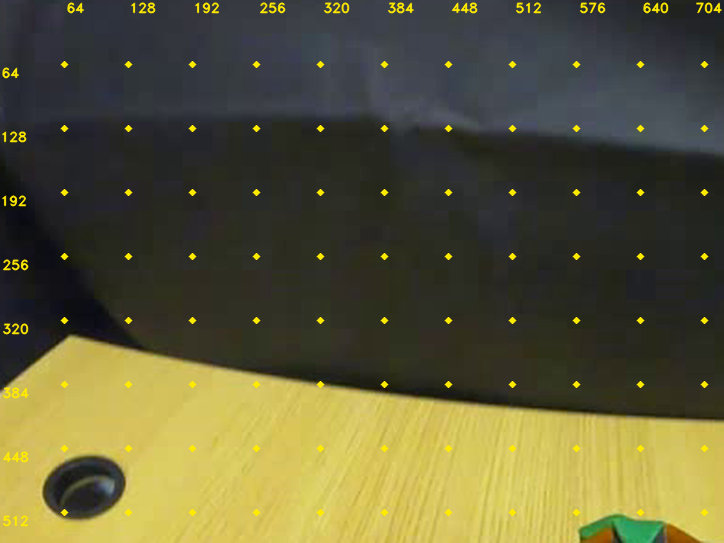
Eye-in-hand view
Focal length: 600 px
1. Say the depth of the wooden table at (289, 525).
0.253 m
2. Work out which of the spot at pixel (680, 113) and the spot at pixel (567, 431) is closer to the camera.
the spot at pixel (680, 113)
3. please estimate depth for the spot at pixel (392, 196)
0.301 m
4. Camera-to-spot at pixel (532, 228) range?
0.282 m
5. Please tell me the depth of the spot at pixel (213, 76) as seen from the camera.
0.315 m
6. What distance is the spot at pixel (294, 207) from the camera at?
0.322 m
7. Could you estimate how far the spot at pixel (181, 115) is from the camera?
0.329 m
